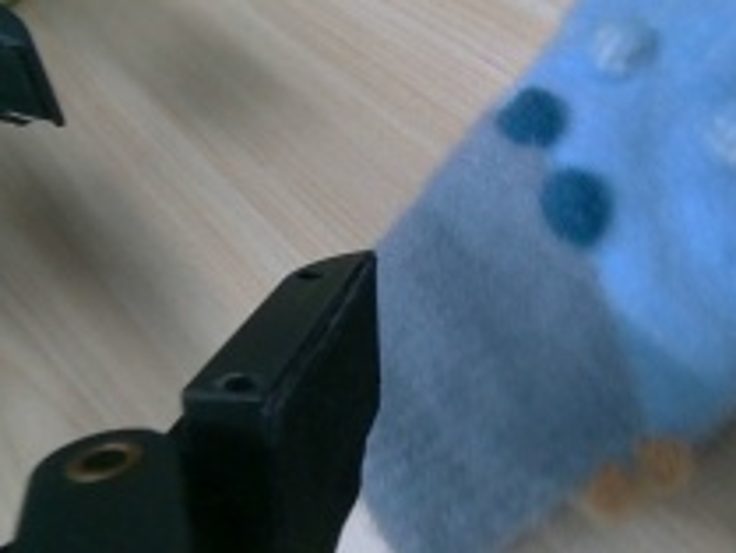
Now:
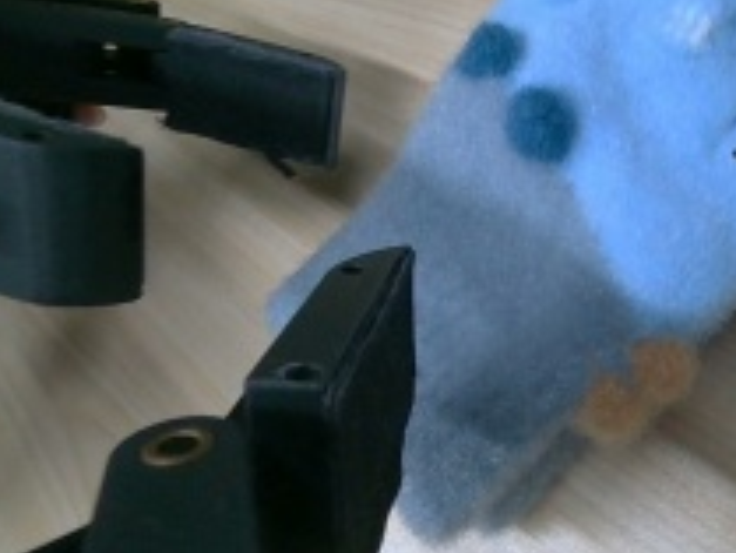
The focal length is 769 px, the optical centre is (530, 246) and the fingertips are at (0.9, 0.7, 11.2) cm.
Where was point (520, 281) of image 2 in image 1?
[536, 354]
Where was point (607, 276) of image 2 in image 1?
[624, 370]
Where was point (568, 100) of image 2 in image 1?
[607, 189]
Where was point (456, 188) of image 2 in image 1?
[478, 242]
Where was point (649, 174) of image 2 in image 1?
[673, 277]
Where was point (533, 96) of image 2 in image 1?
[576, 181]
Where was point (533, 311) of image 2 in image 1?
[548, 389]
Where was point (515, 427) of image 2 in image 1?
[521, 499]
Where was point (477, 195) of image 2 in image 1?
[498, 254]
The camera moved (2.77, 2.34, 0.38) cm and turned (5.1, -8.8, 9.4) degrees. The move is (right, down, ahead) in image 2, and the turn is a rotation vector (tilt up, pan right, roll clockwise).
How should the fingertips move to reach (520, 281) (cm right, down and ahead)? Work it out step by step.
Same point in image 1: (536, 354)
Lens distortion: small
With the camera's turn undone = (536, 354) rotated by (-5.1, 8.8, -9.4) degrees = (680, 414)
Shift in x = 680 - 520 = 160 px
Pixels from centre = 680 - 530 = 150 px
Depth = (focal length · move right - pixels from centre · move ahead) / shift = (769 · 2.77 - 150 · 0.38) / 160 = (2130.13 - 57) / 160 = 2073.13 / 160 = 13.0 cm
Right of the camera = (x - centre x) · depth / focal length = (520 - 530) · 13.0 / 769 = -0.2 cm
Down from the camera = (y - centre y) · depth / focal length = (281 - 246) · 13.0 / 769 = 0.6 cm
From the fingertips = (right, down, depth) - fingertips = (-0.2, 0.6, 13.0) - (0.9, 0.7, 11.2) = (-1.1, -0.1, 1.8) cm
Would the fingertips close on that exact spot? no
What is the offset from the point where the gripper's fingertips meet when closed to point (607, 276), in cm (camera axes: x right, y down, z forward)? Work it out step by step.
Same point in image 1: (624, 370)
Lens distortion: small
With the camera's turn undone = (624, 370) rotated by (-5.1, 8.8, -9.4) degrees = (776, 419)
Shift in x = 776 - 607 = 169 px
Pixels from centre = 776 - 530 = 246 px
Depth = (focal length · move right - pixels from centre · move ahead) / shift = (769 · 2.77 - 246 · 0.38) / 169 = (2130.13 - 93.48) / 169 = 2036.65 / 169 = 12.1 cm
Right of the camera = (x - centre x) · depth / focal length = (607 - 530) · 12.1 / 769 = 1.2 cm
Down from the camera = (y - centre y) · depth / focal length = (276 - 246) · 12.1 / 769 = 0.5 cm
From the fingertips = (right, down, depth) - fingertips = (1.2, 0.5, 12.1) - (0.9, 0.7, 11.2) = (0.3, -0.2, 0.9) cm
Would the fingertips close on that exact spot? maybe
